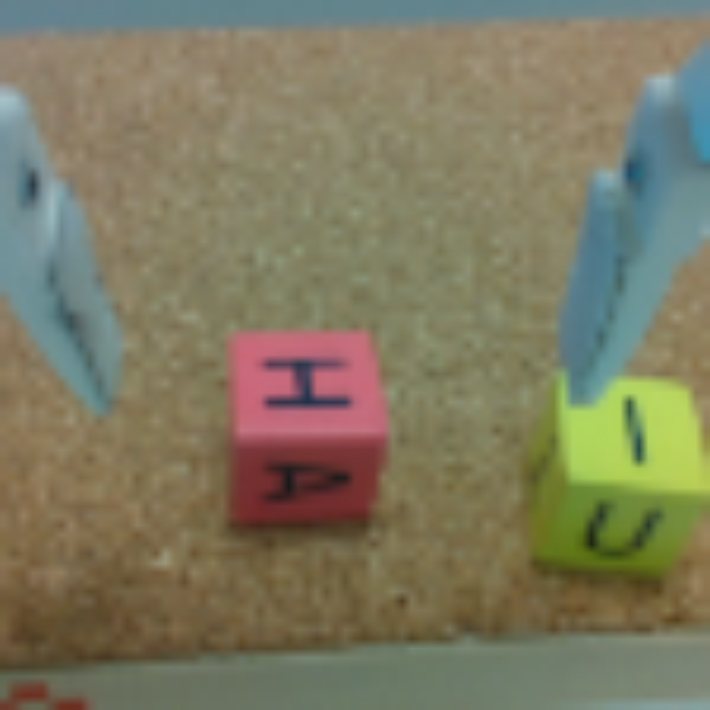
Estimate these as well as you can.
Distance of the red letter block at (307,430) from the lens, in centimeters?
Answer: Its depth is about 22.7 cm.
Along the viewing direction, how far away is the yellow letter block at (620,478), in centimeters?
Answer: That's 22.8 cm.
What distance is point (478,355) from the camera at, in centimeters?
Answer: The camera is 29.6 cm from point (478,355).
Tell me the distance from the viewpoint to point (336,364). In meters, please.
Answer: Around 0.240 m.
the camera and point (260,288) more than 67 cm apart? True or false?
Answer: false
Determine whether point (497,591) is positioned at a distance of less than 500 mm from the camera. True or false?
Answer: true
